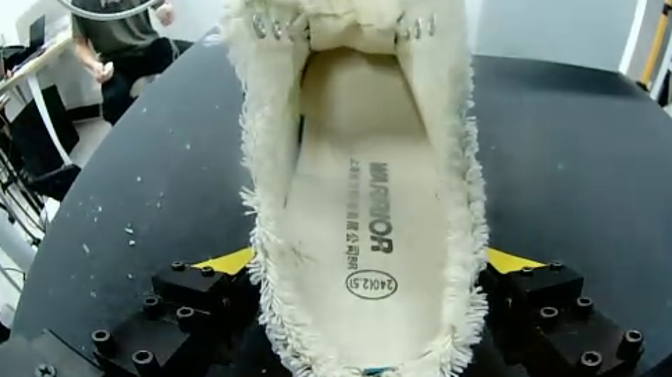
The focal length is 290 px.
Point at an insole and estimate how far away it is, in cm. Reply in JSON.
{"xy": [366, 271], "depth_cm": 9.2}
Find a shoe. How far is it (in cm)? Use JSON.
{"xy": [351, 63], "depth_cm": 17.1}
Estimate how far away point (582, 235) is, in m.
0.13
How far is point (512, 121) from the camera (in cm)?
21.3
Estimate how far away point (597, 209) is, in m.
0.14
